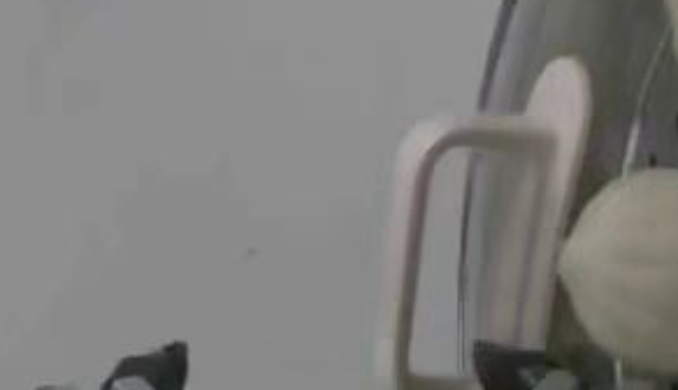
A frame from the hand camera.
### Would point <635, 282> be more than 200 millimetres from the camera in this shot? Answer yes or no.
yes

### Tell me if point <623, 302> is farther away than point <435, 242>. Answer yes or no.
no

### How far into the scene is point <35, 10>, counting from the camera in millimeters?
489 millimetres

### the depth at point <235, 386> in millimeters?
533 millimetres

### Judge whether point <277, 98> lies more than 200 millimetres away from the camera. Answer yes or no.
yes

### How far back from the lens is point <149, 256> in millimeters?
516 millimetres

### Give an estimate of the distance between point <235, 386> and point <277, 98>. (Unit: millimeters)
202 millimetres

